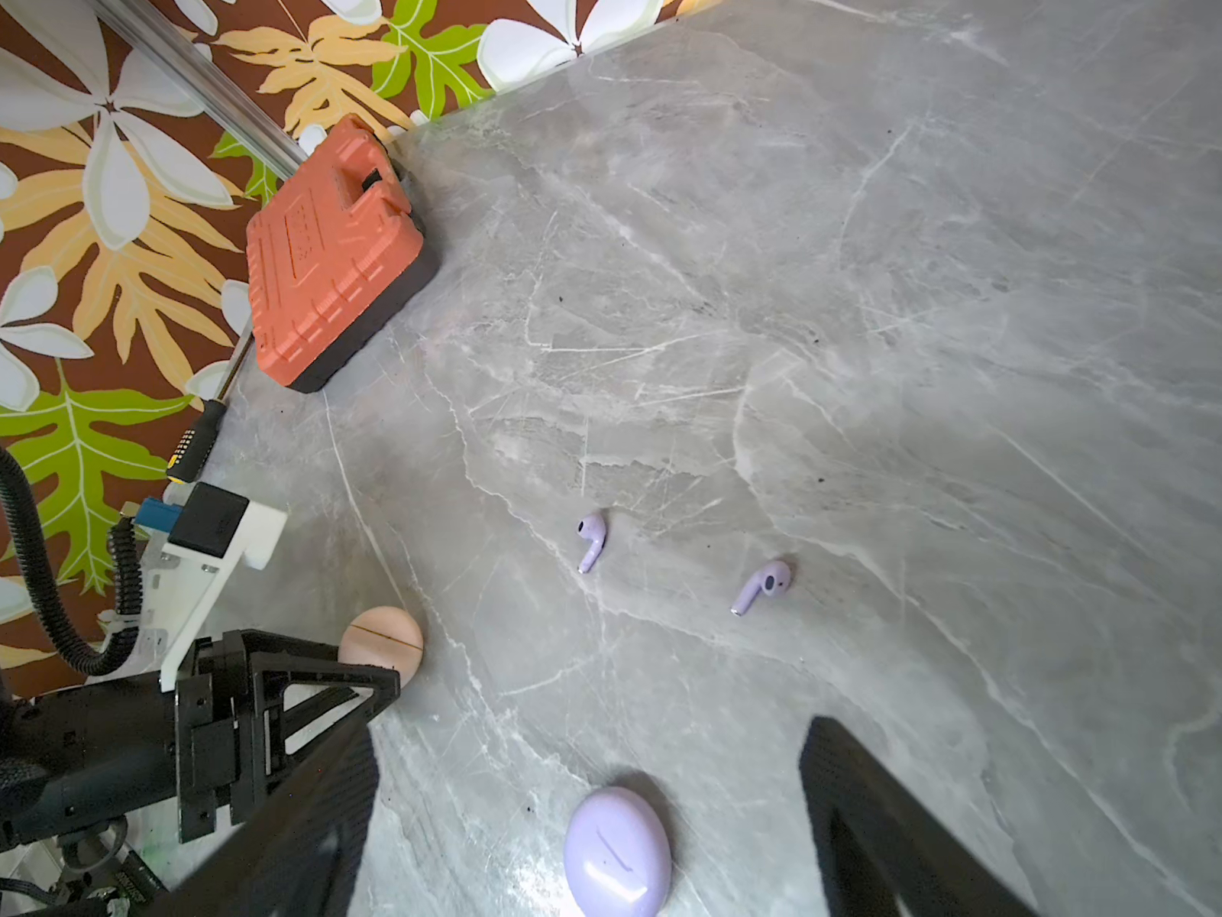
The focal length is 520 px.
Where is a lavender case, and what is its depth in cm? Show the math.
Location: (618, 855)
Opposite edges: (564, 851), (670, 851)
Span in the image = 670 − 564 = 106 px
Physical span ≈ 4.8 cm
Depth = focal length × physical span ÷ span in the image = 520 × 4.8 ÷ 106 = 23.5 cm
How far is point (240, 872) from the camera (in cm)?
6.8
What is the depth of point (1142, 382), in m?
0.21
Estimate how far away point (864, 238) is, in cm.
28.7
